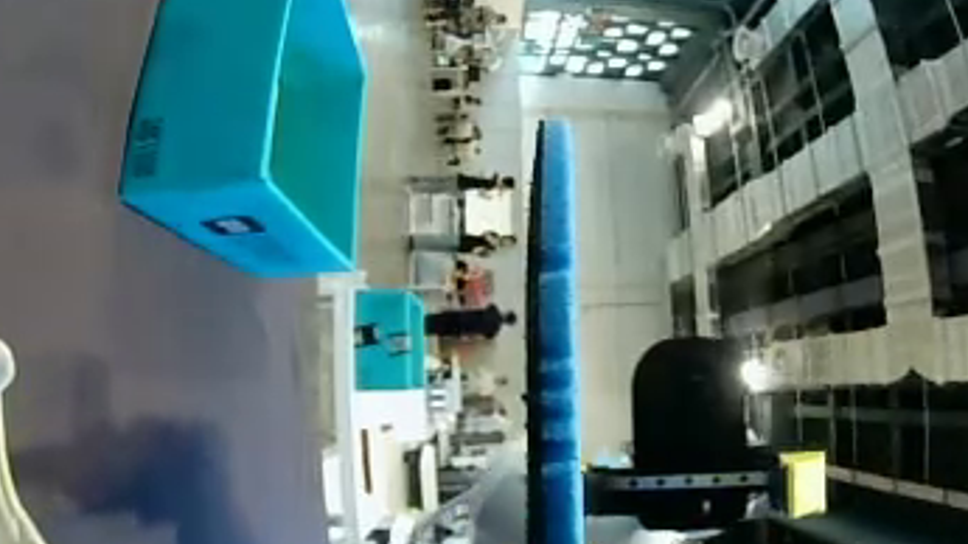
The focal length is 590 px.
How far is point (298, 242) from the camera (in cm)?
56.5
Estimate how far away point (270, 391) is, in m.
0.758
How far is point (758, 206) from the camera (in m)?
6.770
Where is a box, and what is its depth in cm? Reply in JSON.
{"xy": [391, 365], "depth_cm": 159.5}
